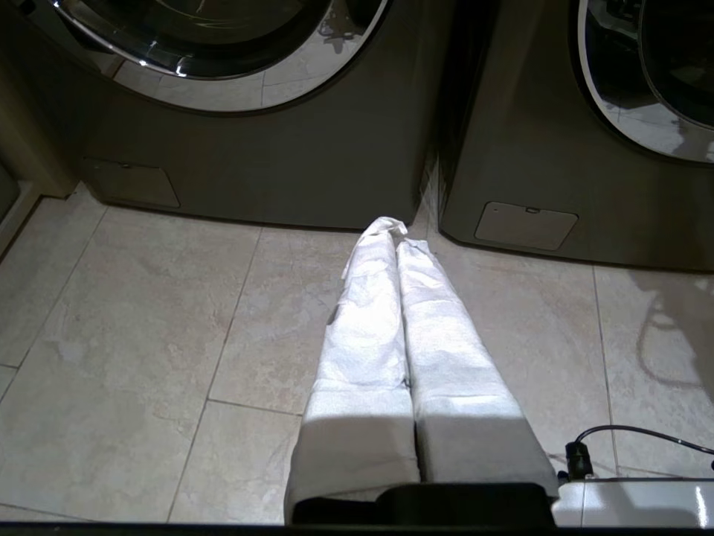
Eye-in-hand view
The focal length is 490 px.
At what distance from the camera does point column 344, row 239 appear, in centimeters? Digits only.
100.8

distance camera point column 624, row 492
Use centimeters. Digits only.
72.3

how far between point column 333, row 235 and point column 418, row 221
Use centimeters. Digits only.
18.4

point column 132, row 99 or point column 333, row 235 nearer to camera
point column 132, row 99

Can you tell how far point column 548, row 158 is from the camera, in centimeters? Digits only.
76.4

Say how far point column 548, row 158 is from point column 132, row 99. Use centimeters. Digits only.
66.3

Is point column 418, row 221 set back farther from the camera than point column 46, row 343?
yes

Can you estimate how far point column 46, row 343 is from point column 344, row 239, in centimeters? Digits only.
59.4

